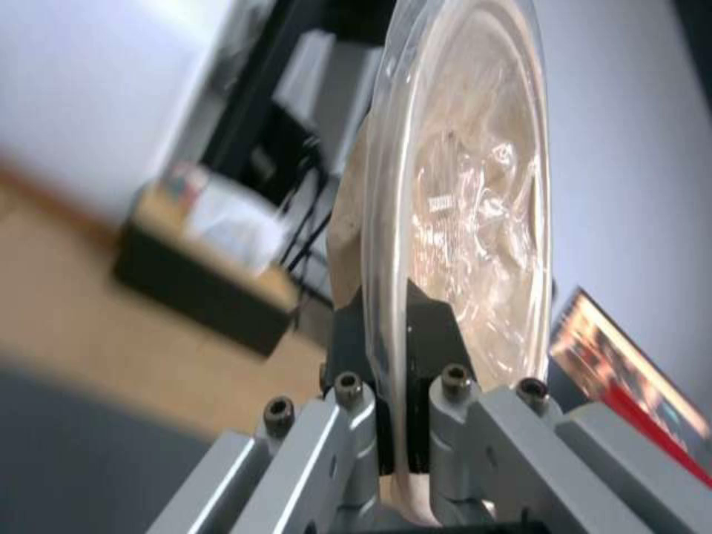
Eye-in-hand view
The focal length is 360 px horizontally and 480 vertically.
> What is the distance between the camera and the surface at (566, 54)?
About 2.68 metres.
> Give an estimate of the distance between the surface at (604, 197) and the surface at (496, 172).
About 3.84 metres.
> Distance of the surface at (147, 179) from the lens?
About 0.46 metres.
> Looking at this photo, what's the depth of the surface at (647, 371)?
About 1.41 metres.
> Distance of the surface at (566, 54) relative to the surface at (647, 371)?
About 2.04 metres.
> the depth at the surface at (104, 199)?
About 0.45 metres.
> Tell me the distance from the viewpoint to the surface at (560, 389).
About 1.48 metres.
